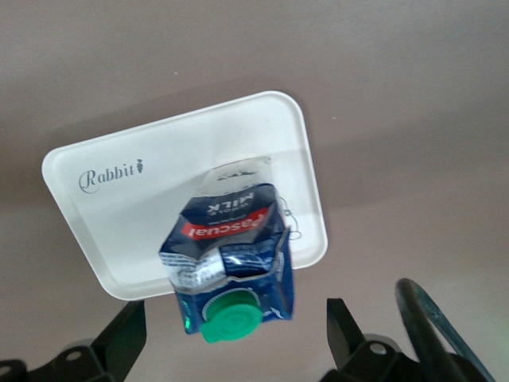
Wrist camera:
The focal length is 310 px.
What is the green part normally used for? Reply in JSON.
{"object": "cap", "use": "closing a container so its contents don't spill"}
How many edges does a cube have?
Twelve edges
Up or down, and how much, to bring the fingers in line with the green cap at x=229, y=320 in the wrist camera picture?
0.008 metres down.
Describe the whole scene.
A white rectangular tray with rounded corners and the word "Rabbit" on it sits on a plain brownish-grey surface. A blue milk carton with a red band and a green cap rests over the tray's lower edge. Two black gripper fingers and a dark curved cable are visible near the bottom of the view.
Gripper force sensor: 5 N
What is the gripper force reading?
5 N
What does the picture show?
A blue milk carton with a green cap lies partly on a white tray, with black gripper fingers at the bottom edge.
